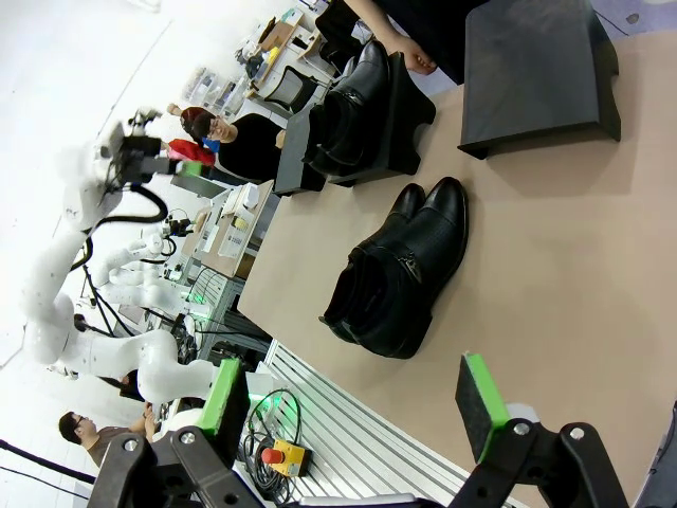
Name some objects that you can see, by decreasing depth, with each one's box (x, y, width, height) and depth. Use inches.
- cardboard box: [260, 22, 34, 29], 189.0 in
- black office chair: [264, 66, 55, 48], 167.7 in
- black shoe stand: [274, 106, 51, 90], 40.5 in
- yellow emergency stop box: [269, 439, 43, 37], 31.4 in
- black shoe stand: [328, 53, 108, 133], 26.2 in
- black leather shoe: [319, 40, 70, 126], 25.6 in
- black leather shoe: [319, 183, 106, 159], 22.1 in
- black leather shoe: [335, 177, 134, 182], 18.6 in
- black shoe stand: [458, 0, 163, 159], 15.2 in

